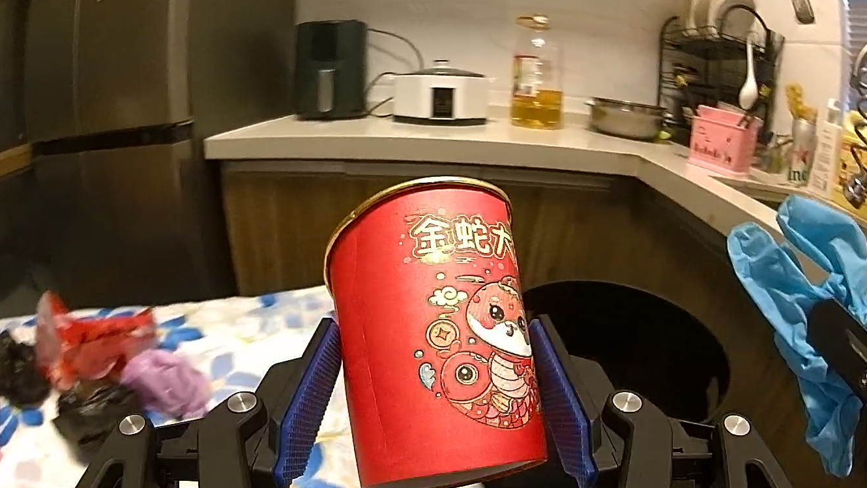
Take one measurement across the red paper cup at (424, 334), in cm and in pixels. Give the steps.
Real size ≈ 5.2 cm
Edges: (342, 347), (525, 319)
Size in pixels = sqrt((525 - 342)^2 + (347 - 319)^2) = 185 px
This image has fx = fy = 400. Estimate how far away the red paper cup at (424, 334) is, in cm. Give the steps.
Distance = focal length * real size / size in pixels = 400 * 5.2 / 185 = 11.2 cm
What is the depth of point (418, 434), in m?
0.082
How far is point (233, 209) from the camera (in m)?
0.883
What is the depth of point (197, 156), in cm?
78.2
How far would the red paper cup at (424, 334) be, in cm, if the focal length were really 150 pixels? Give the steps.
Distance = focal length * real size / size in pixels = 150 * 5.2 / 185 = 4.2 cm
